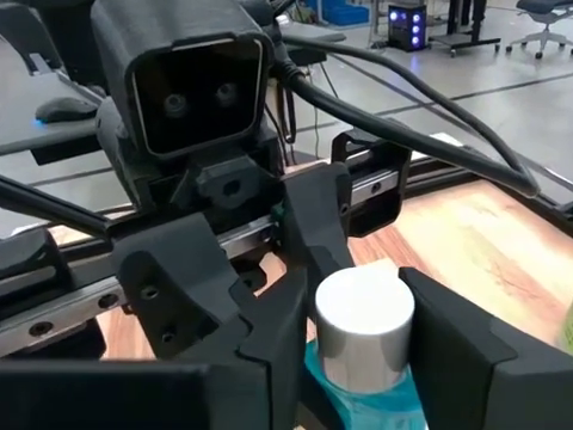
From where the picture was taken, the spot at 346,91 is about 140.2 in away.
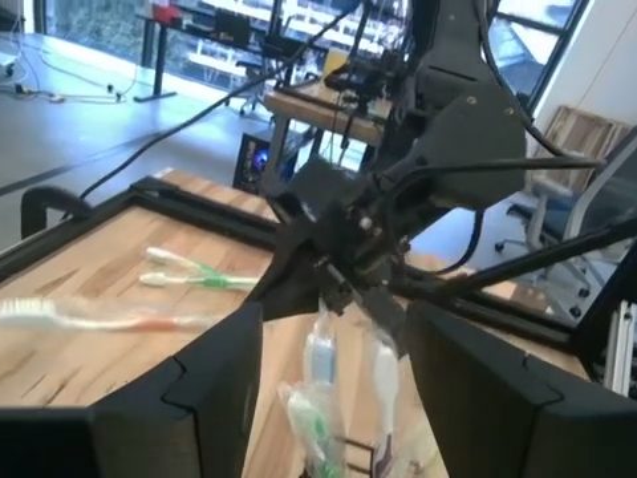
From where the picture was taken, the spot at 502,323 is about 25.6 in away.
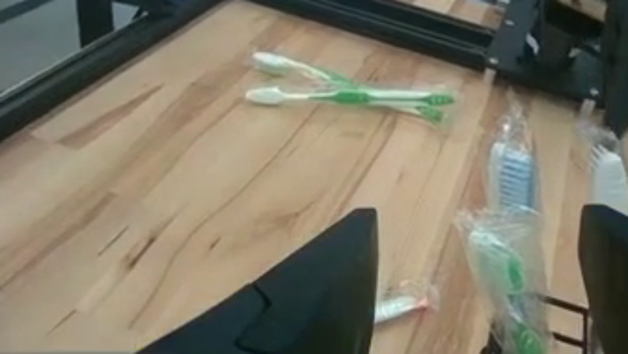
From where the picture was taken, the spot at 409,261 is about 16.4 in away.
